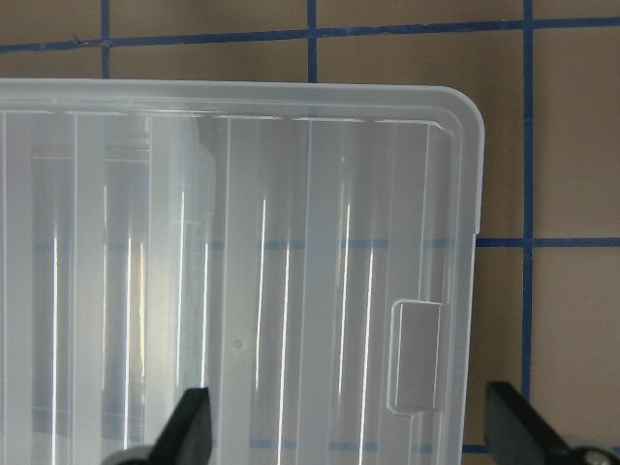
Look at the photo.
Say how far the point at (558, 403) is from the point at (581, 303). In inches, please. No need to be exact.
approximately 5 inches
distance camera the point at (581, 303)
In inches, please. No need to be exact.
approximately 20 inches
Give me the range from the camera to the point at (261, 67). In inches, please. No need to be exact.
approximately 20 inches
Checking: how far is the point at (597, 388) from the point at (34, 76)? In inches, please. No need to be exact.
approximately 29 inches
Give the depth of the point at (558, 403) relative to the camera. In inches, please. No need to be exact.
approximately 20 inches
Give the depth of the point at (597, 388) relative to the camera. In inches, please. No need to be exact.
approximately 20 inches
